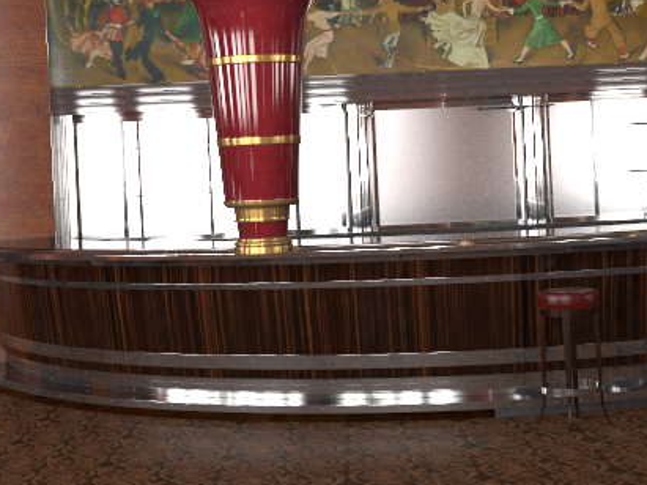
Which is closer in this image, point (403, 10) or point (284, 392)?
point (284, 392)

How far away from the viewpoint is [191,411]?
922 cm

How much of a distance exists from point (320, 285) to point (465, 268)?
87 centimetres

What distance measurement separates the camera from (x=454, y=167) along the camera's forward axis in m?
11.3

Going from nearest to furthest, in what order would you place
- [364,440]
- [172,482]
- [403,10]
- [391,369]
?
[172,482] → [364,440] → [391,369] → [403,10]

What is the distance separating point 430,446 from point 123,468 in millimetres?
1602

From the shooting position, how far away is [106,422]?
869 centimetres

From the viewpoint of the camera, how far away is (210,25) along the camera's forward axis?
389 cm

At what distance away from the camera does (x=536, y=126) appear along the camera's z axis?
36.4 feet

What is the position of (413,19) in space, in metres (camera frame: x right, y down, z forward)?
(0.72, -1.78, 11.06)

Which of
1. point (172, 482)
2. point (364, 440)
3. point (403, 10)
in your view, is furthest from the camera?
point (403, 10)

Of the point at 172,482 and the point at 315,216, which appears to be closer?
the point at 172,482

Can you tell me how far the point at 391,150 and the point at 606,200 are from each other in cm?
181

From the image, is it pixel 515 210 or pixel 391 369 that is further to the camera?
pixel 515 210

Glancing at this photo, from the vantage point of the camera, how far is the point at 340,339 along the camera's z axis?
8.39m

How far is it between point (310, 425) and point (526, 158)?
3.80 metres

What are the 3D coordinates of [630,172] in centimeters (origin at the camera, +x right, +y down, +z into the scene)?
(251, -57, 1130)

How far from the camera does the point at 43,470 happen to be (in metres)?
7.40

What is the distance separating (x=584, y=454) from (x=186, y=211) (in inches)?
203

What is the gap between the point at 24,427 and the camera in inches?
342

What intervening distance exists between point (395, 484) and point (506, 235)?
2.15 metres

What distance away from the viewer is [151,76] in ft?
36.5

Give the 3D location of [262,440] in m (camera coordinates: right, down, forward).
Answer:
(-0.34, 1.10, 7.87)
